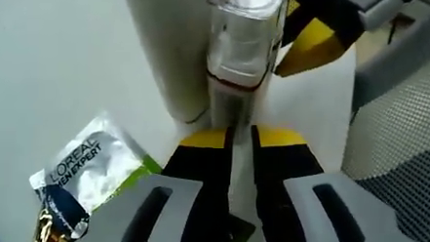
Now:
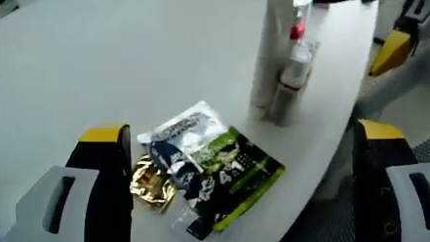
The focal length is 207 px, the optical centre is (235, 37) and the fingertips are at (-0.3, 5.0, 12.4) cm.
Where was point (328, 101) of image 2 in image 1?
[310, 93]
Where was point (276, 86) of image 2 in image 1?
[205, 82]
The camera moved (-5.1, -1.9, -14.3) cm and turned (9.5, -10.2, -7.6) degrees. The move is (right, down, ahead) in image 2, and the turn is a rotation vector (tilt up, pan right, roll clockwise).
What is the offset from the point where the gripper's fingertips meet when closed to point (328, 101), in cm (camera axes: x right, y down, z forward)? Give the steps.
Match in image 1: (310, 93)
Lens distortion: too large to triangulate
Depth by eye ≈ 31.3 cm
Right of the camera ≈ 15.6 cm
Down from the camera ≈ 10.8 cm
Offset = (right, down, depth) - fingertips = (15.6, 10.8, 31.3) - (-0.3, 5.0, 12.4) = (15.9, 5.8, 18.9) cm
Would the fingertips close on that exact spot? no
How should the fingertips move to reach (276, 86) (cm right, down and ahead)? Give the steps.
Match in image 1: (205, 82)
Lens distortion: small
Without the rotation = (205, 82) rotated by (-9.5, 10.2, 7.6) degrees = (233, 117)
Shift in x = 233 - 276 = -43 px
Pixels from centre = 233 - 235 = -2 px
Depth = (focal length × move right - pixels from centre × move ahead) / shift = (207 × (-5.1) - (-2) × (-14.3)) / (-43) = (-1055.7 - 28.6) / (-43) = -1084.3 / (-43) = 25.2 cm
Right of the camera ≈ 5.2 cm
Down from the camera ≈ 6.1 cm
Offset = (right, down, depth) - fingertips = (5.2, 6.1, 25.2) - (-0.3, 5.0, 12.4) = (5.5, 1.1, 12.8) cm
Would the fingertips close on that exact spot? no
